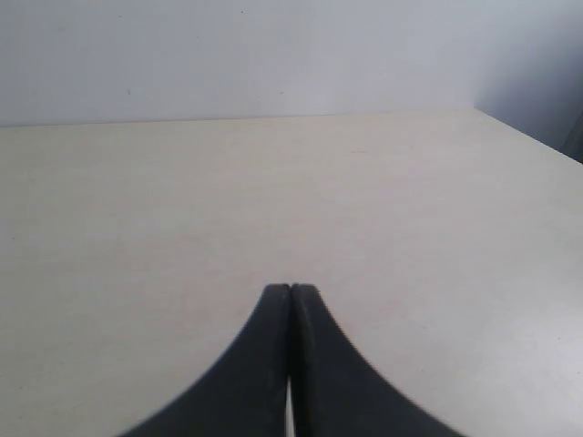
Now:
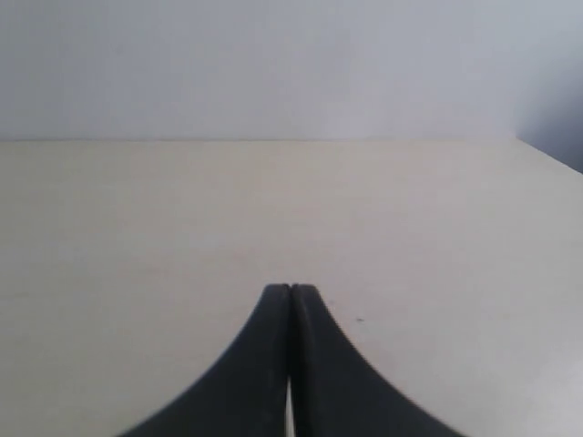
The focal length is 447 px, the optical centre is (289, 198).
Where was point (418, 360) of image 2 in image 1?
[380, 331]
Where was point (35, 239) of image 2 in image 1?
out of view
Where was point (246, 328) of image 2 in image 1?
on the gripper
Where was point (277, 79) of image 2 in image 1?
[232, 55]
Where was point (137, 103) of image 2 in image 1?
[83, 85]
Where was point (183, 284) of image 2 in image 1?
[138, 271]
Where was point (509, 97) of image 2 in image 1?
[467, 68]
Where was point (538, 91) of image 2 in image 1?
[495, 61]
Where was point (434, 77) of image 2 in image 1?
[393, 50]
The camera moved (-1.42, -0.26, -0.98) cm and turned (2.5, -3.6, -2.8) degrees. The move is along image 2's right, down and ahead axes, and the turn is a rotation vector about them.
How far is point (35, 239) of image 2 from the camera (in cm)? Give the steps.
Same point in image 1: out of view, so can't triangulate
Estimated depth ≈ 42.7 cm
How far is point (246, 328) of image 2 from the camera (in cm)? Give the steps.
Same point in image 1: it moves with the camera, so can't triangulate
Estimated depth ≈ 9.2 cm
